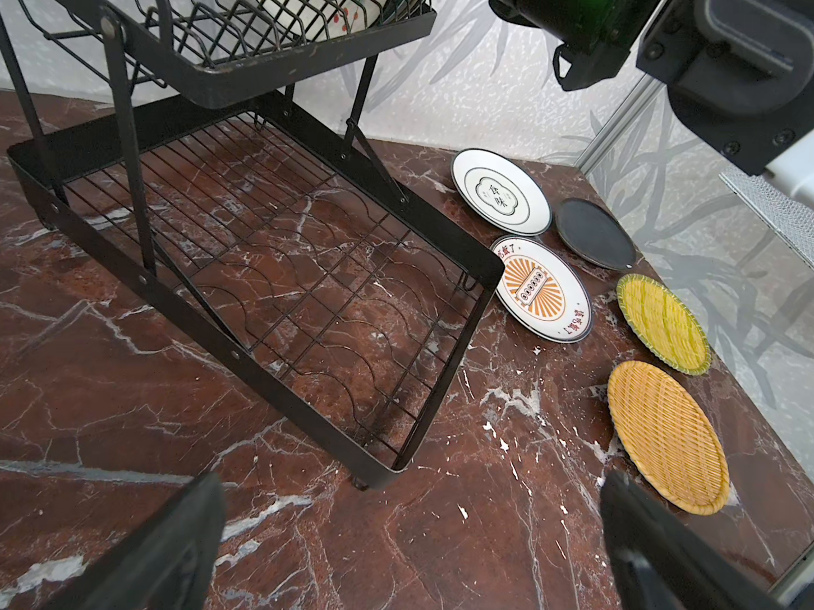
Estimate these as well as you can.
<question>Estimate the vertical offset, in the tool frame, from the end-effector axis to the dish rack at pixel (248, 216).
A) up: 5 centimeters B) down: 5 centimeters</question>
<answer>B</answer>
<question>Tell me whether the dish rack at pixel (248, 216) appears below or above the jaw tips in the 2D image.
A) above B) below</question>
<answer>A</answer>
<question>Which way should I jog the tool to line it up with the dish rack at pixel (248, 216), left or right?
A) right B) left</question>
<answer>B</answer>
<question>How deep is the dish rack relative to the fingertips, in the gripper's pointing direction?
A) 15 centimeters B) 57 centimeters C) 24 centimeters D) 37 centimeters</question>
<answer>D</answer>
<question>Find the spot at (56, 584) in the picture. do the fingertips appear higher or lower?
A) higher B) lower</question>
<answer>A</answer>
